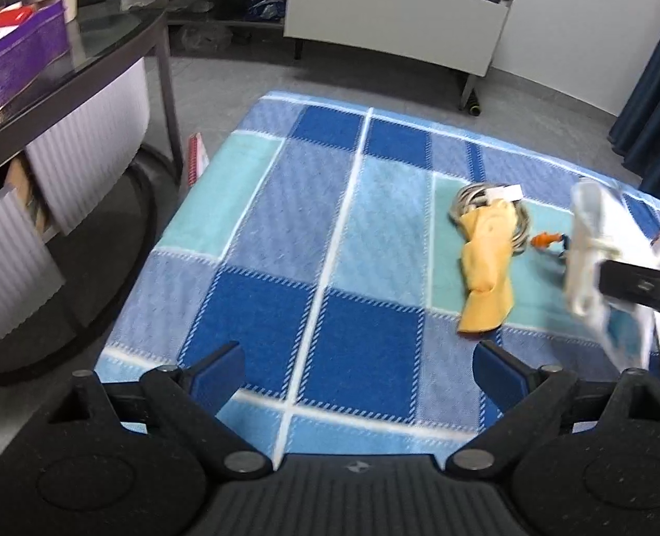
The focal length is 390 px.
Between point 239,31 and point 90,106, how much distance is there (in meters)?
1.138

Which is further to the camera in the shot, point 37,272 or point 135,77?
point 135,77

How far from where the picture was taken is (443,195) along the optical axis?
289mm

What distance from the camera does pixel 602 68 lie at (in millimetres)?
1165

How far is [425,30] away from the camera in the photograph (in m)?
0.895

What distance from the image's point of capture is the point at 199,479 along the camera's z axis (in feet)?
0.182

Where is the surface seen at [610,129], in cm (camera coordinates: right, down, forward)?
(126.4, -62.9, 133.8)

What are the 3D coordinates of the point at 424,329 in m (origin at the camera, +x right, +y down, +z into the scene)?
(0.053, 0.035, 0.214)

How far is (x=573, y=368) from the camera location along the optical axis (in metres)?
0.205

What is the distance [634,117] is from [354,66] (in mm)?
1121

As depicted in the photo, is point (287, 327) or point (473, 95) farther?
point (473, 95)

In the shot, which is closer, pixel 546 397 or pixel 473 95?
pixel 546 397

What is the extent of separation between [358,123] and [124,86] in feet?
1.090

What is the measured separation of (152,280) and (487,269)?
197 millimetres

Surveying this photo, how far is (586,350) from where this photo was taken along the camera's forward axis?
8.40 inches

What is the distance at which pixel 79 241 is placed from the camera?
67.1 centimetres

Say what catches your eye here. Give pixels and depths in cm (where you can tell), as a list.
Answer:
- coiled cable (522, 228)
- low TV console (394, 12): 87.0 cm
- mask (591, 236): 17.6 cm
- yellow cloth (487, 277): 21.0 cm
- checkered tablecloth (363, 267): 23.6 cm

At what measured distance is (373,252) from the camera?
0.802ft
